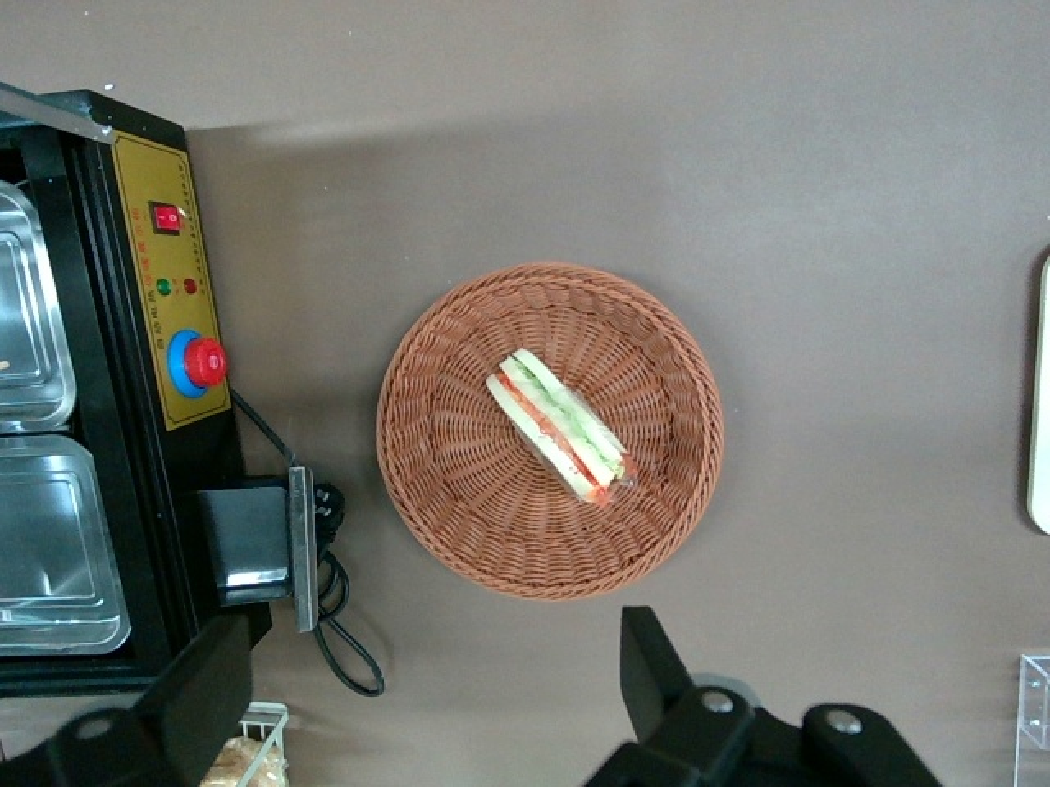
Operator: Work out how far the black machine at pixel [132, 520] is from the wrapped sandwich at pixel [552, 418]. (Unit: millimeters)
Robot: Around 339 mm
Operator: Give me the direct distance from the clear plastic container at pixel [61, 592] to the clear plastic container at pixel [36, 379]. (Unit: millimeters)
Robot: Around 191 mm
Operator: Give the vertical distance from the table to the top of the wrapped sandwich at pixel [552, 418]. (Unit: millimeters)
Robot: Around 123 mm
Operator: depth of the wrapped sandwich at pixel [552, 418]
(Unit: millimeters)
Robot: Around 498 mm
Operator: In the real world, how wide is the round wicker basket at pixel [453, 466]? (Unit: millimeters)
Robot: Around 290 mm
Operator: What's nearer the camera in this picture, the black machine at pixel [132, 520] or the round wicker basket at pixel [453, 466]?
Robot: The black machine
